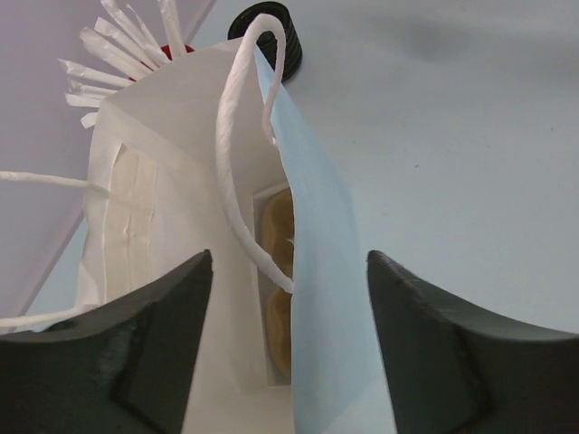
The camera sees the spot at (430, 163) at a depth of 0.414 m.
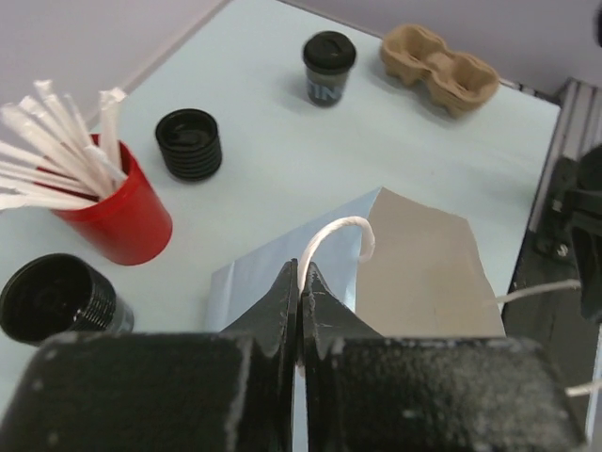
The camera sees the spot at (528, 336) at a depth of 0.483 m.
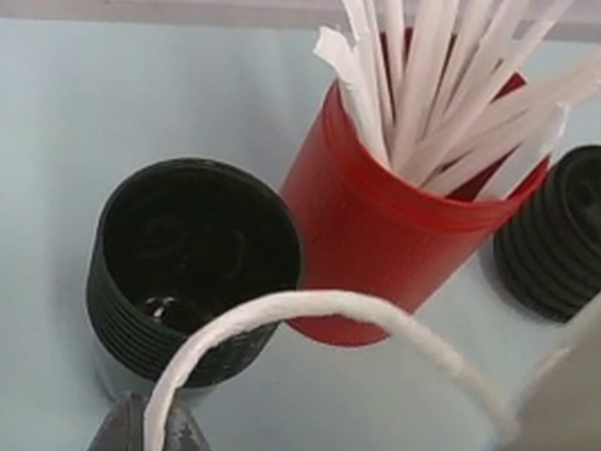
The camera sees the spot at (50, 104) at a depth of 0.549 m.
